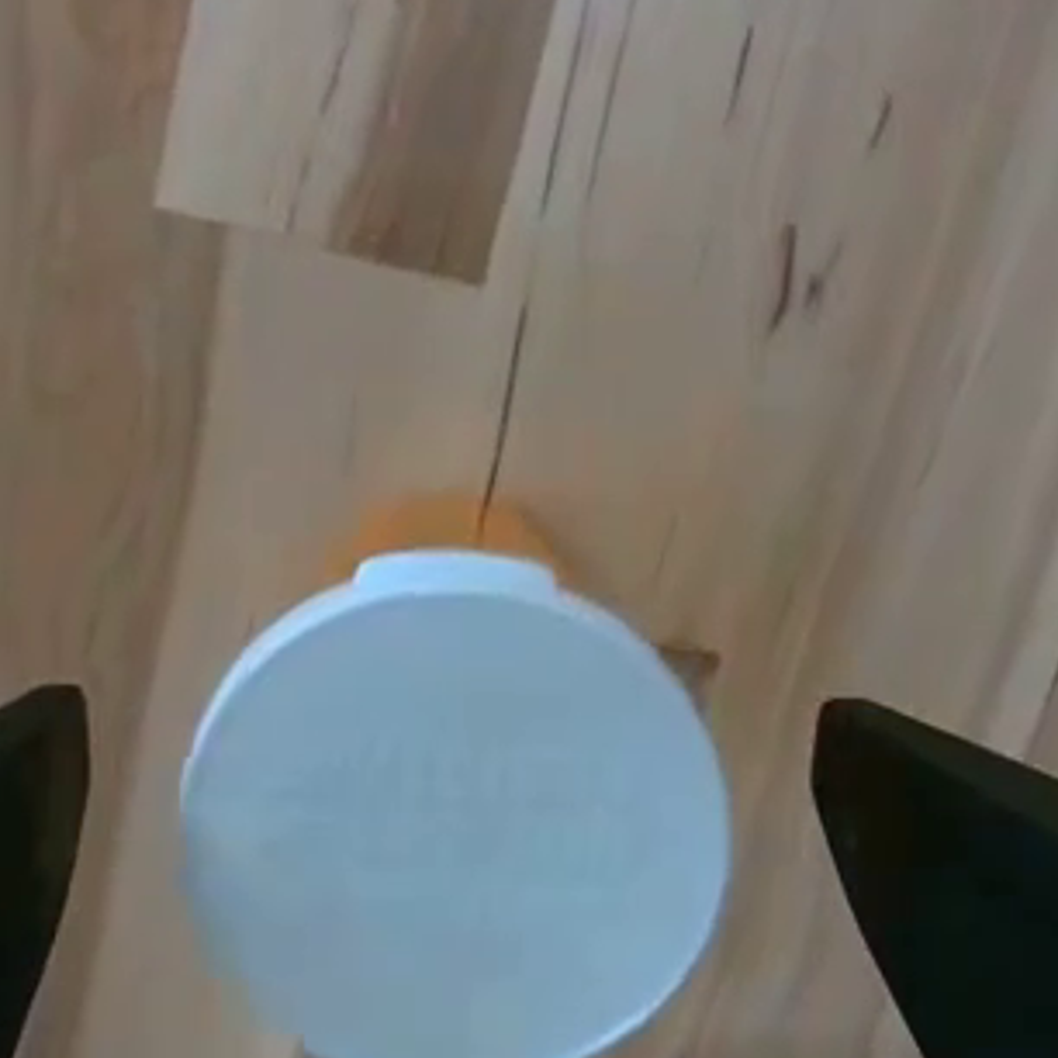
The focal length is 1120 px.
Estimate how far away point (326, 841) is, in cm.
9.1
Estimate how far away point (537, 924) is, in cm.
9.1
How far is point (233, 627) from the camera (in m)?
0.155
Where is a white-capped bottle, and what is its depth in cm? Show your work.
Pixel: (458, 834)
Opposite edges: (264, 632), (642, 1021)
Size in pixels = √((642 − 264)² + (1021 − 632)²) = 542 px
True size ≈ 4.5 cm
Depth = focal length × true size ÷ size in pixels = 1120 × 4.5 ÷ 542 = 9.3 cm
